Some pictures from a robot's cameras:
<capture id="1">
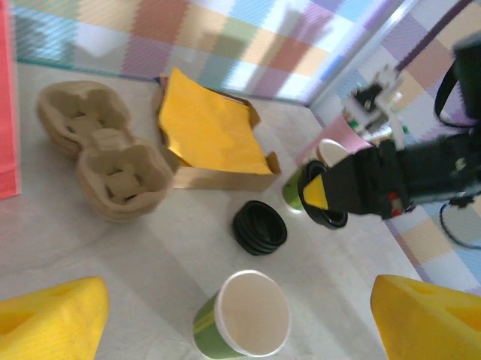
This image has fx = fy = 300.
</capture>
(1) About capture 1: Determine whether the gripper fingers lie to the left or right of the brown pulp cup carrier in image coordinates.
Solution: right
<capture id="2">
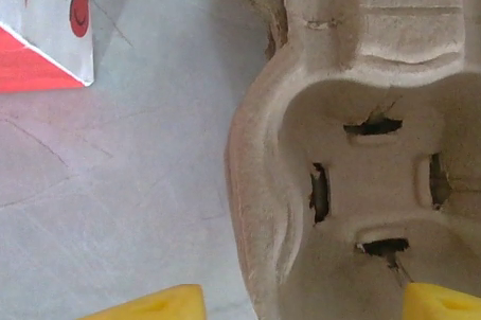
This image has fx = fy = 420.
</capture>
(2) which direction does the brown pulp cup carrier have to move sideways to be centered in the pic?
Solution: left
